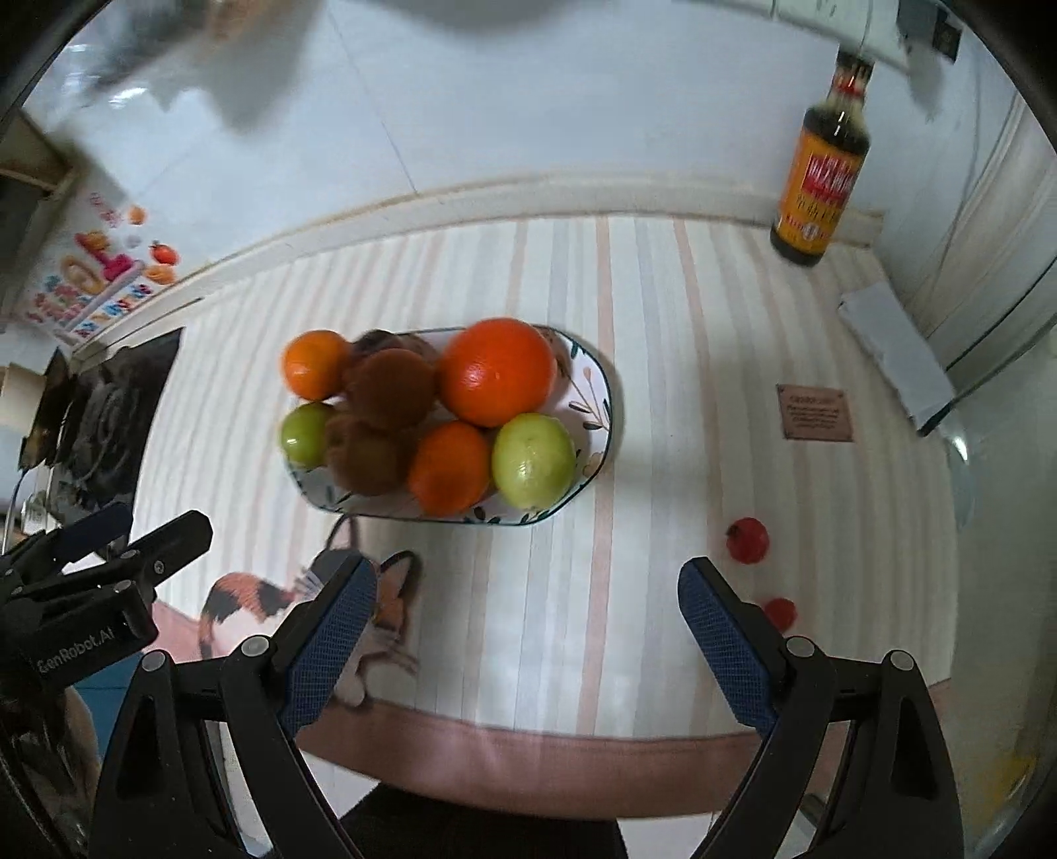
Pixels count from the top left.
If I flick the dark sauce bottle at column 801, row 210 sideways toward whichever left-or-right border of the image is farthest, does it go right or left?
Left
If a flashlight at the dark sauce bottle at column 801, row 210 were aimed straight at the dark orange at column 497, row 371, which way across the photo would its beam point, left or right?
Left
